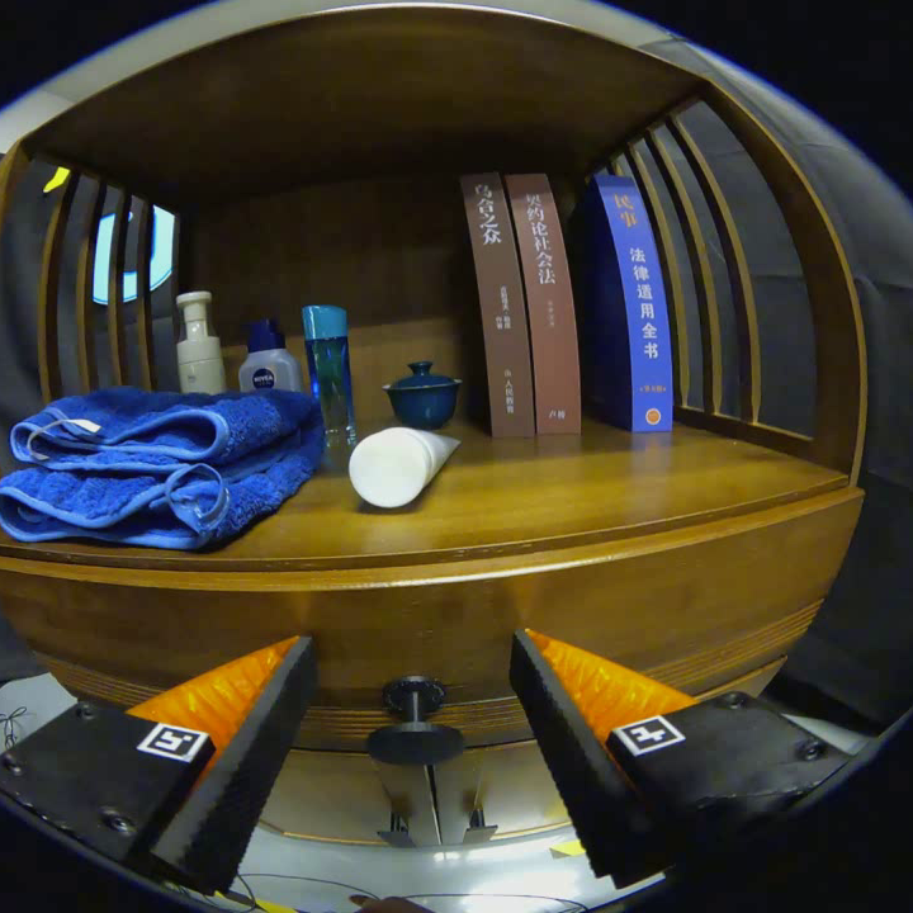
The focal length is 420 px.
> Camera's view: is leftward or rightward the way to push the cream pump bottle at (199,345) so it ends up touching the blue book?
rightward
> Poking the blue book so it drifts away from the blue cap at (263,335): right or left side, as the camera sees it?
left
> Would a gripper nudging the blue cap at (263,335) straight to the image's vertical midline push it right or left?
right
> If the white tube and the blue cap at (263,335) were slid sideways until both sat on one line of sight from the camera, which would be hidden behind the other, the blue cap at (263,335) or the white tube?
the blue cap
